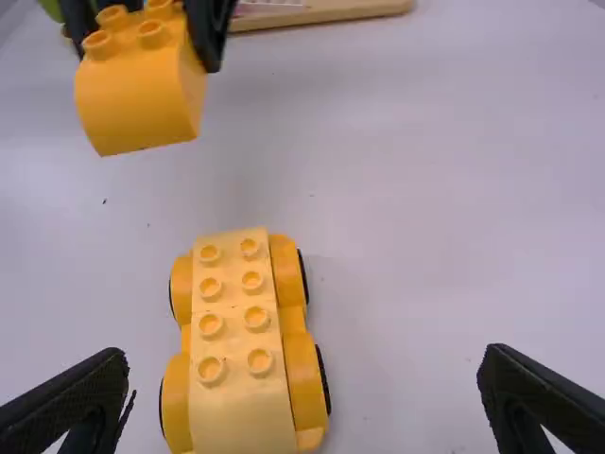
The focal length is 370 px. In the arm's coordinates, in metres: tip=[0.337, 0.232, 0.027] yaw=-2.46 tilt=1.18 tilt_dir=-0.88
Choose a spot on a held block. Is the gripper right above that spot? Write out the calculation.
Held block: pixel (143, 85)
Going straight down, the gripper lands at: (311, 414)
Error right in the image ≈ -0.043 m
Error up in the image ≈ 0.062 m
Image right, in the arm's axes = (cos(yaw), sin(yaw)) = (cos(-2.46), sin(-2.46)) = (-0.777, -0.630)
Image up, in the arm's axes = (-sin(yaw), cos(yaw)) = (0.630, -0.777)
Move = error right × image right + error up × image up = -0.043 × (-0.777, -0.630) + 0.062 × (0.630, -0.777) = (0.072, -0.021) m
Target = tip + move = (0.337, 0.232) + (0.072, -0.021) = (0.409, 0.211) m
Distance to move = √(0.072² + (-0.021)²) = 0.075 m
Lined up (within 0.02 m)? 0.075 ≥ 0.02, so no
